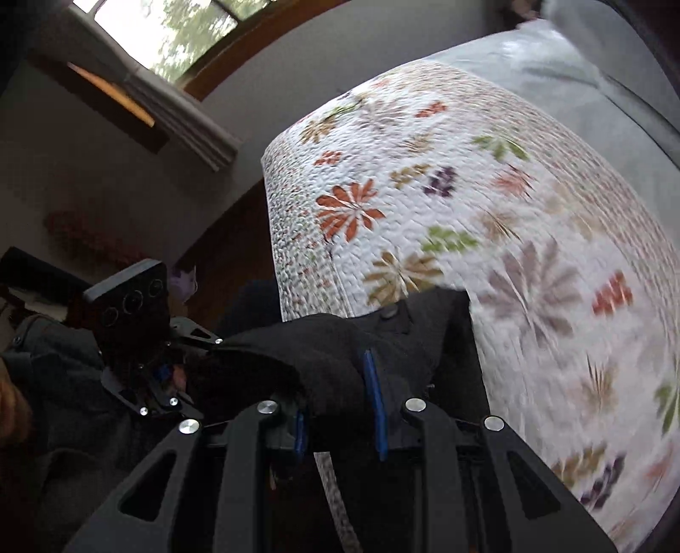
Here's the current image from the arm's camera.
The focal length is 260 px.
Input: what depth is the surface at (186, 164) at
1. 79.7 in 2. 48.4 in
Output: 2
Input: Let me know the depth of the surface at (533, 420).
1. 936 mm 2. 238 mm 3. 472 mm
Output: 2
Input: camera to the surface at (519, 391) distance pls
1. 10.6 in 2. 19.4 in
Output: 1
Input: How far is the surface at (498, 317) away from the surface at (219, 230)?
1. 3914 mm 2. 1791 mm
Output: 2
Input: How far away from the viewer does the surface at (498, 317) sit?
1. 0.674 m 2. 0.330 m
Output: 2
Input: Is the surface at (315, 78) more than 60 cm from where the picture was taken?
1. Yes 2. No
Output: 1
